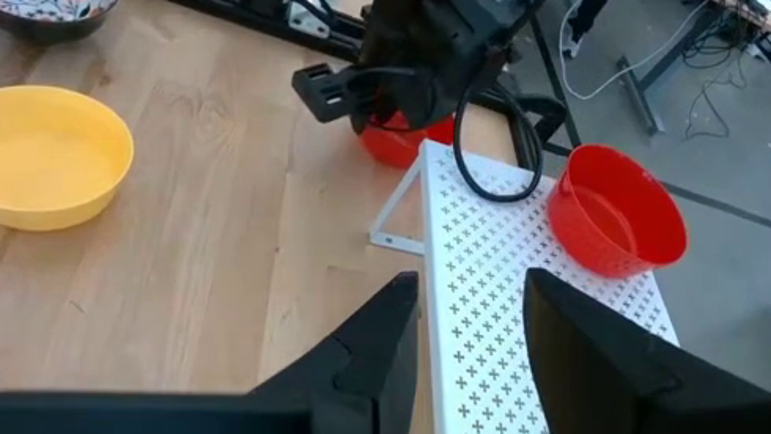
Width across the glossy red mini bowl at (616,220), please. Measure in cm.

10.8cm

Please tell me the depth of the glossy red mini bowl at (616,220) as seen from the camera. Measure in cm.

45.9cm

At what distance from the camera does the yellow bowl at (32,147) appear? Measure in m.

0.403m

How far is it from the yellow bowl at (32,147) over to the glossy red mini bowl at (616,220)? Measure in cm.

49.4cm

